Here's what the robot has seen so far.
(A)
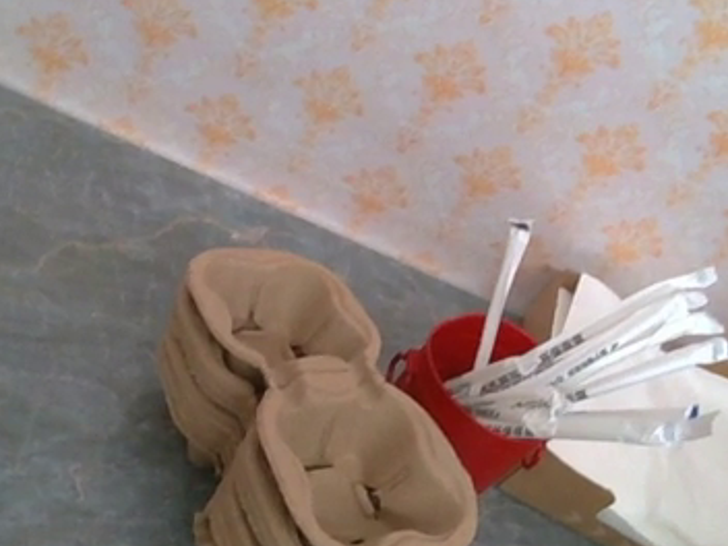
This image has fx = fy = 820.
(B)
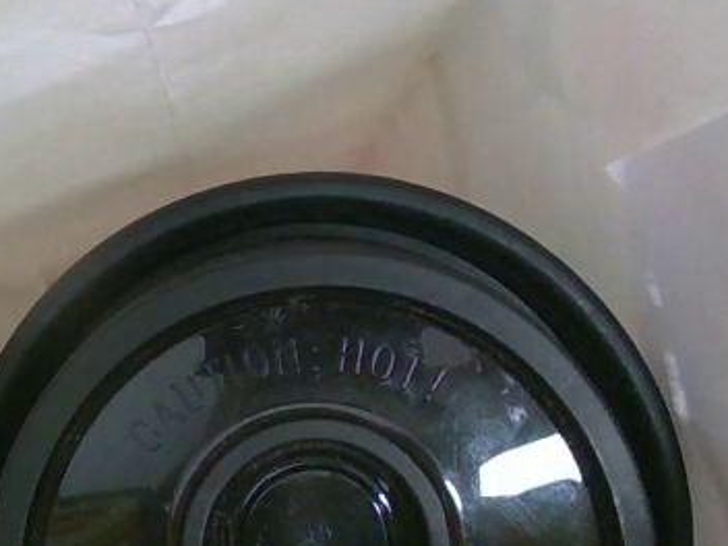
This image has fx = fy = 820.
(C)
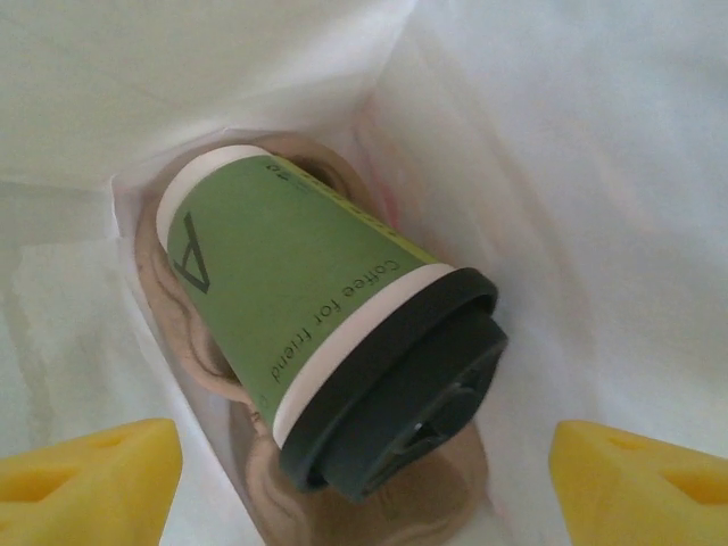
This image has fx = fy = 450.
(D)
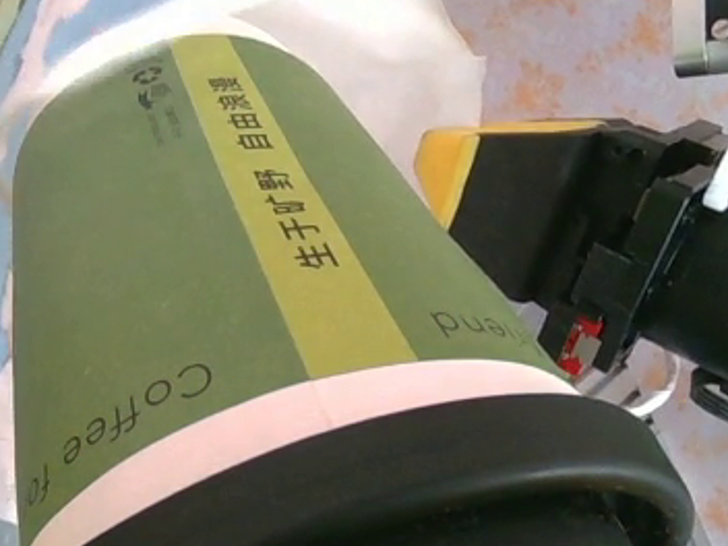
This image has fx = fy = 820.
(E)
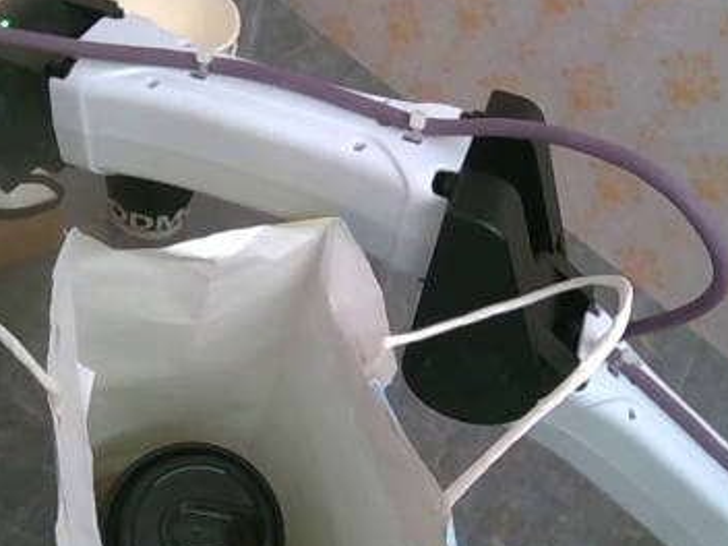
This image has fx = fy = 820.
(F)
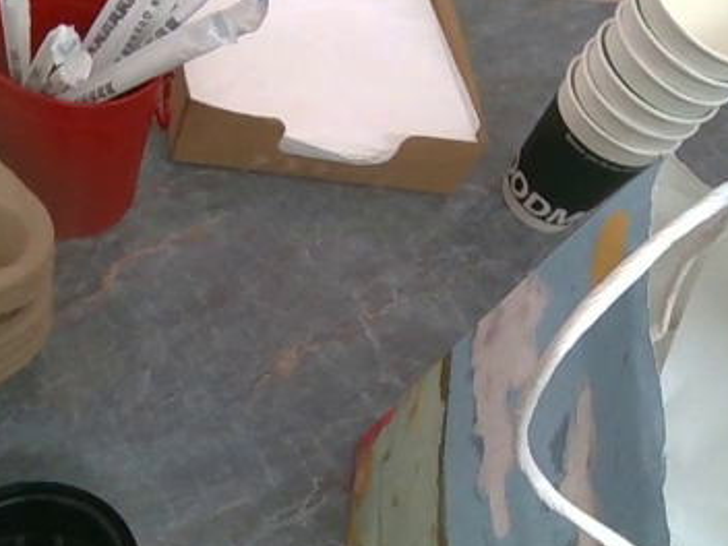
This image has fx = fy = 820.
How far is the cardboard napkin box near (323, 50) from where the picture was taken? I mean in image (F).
Looks like 21.8 inches.

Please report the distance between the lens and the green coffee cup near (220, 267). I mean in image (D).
It's 3.7 inches away.

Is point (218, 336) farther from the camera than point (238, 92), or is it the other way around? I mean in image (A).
I think point (238, 92).

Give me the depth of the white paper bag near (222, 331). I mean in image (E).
14.2 inches from the camera.

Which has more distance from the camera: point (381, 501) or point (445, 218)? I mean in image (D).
Point (445, 218), it's more distant.

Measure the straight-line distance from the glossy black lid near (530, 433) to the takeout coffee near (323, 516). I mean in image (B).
Straight line: 0.9 inches.

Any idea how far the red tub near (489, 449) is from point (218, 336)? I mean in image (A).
I get 6.7 inches.

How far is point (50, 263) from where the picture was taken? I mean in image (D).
Looks like 4.2 inches.

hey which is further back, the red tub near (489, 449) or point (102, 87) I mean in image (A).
I think point (102, 87).

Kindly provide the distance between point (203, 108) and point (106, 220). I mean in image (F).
Estimated: 3.5 inches.

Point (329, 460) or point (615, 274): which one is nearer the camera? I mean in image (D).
The nearer one is point (329, 460).

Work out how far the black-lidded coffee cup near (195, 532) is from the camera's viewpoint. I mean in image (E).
About 14.5 inches from the camera.

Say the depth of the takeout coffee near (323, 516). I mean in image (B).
3.2 inches, roughly.

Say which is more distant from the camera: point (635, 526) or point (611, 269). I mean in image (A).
Probably point (611, 269).

